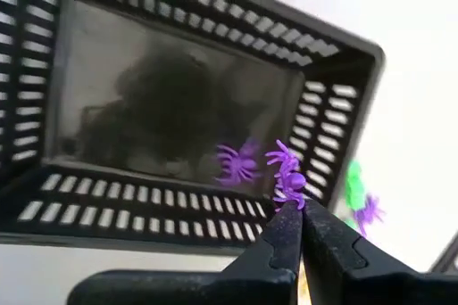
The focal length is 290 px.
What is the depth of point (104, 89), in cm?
15.1
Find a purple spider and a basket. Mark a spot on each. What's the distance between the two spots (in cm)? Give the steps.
Purple spider: at (370, 213), depth ≈ 24.8 cm
Basket: at (56, 200), depth ≈ 13.4 cm
Offset across the image ≈ 19.0 cm
Depth offset = 24.8 - 13.4 = 11.4 cm
Distance = √(offset across the image² + depth offset²) = √(19.0² + 11.4²) = 22.2 cm
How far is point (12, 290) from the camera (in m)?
0.169
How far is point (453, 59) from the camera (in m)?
0.228
